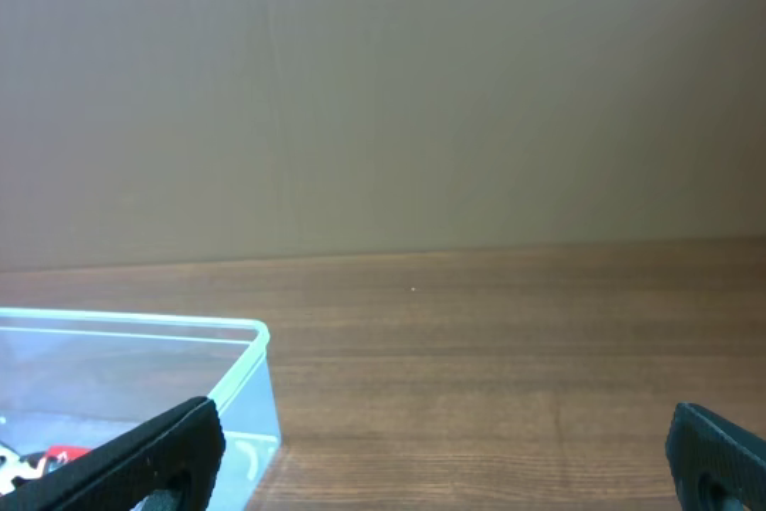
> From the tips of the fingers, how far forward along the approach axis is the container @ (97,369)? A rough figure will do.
Roughly 22 cm
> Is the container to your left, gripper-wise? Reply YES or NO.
YES
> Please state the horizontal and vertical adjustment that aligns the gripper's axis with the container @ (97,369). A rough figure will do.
Left: 28 cm, down: 16 cm
